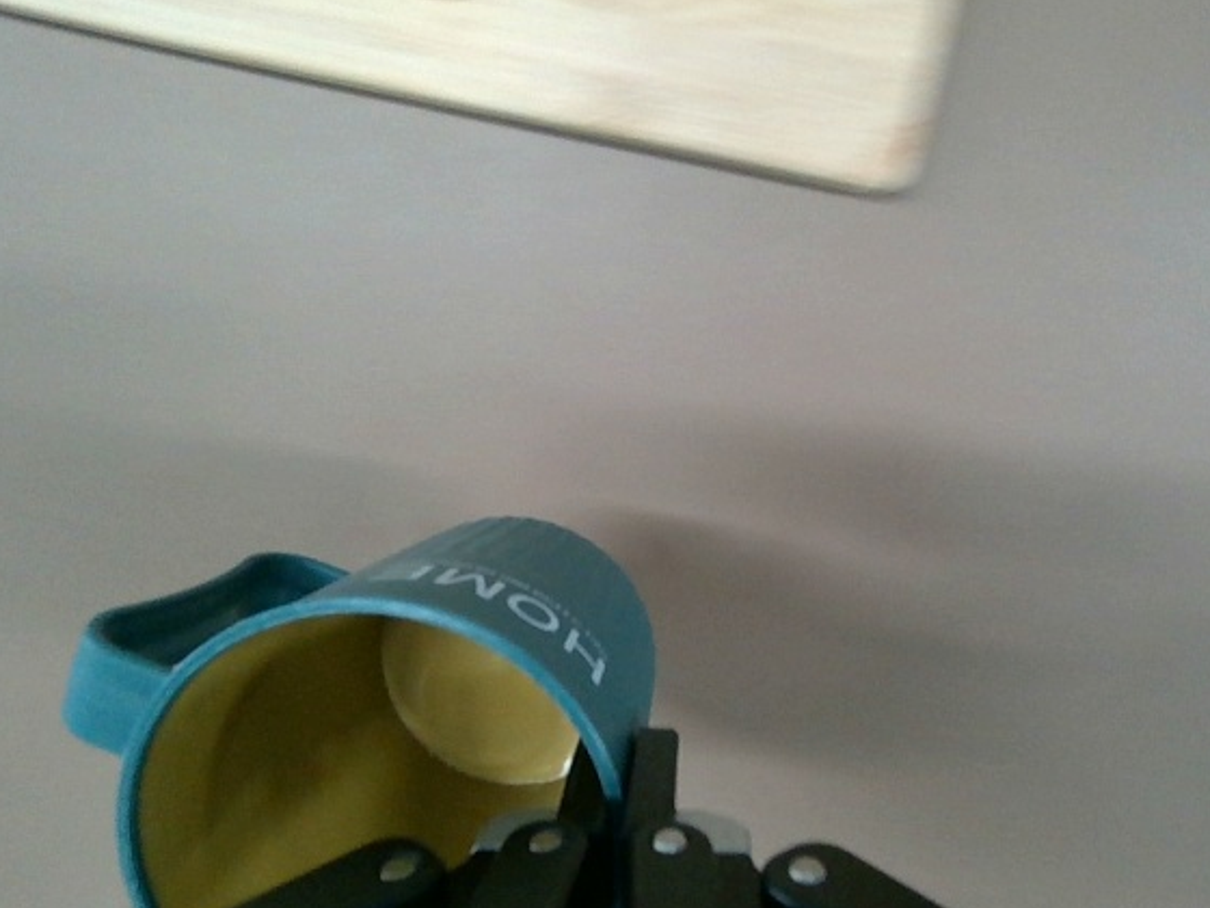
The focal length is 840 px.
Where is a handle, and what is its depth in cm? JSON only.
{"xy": [132, 645], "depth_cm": 17.0}
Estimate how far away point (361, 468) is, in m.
0.309
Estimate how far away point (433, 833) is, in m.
0.191
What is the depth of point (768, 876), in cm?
11.0
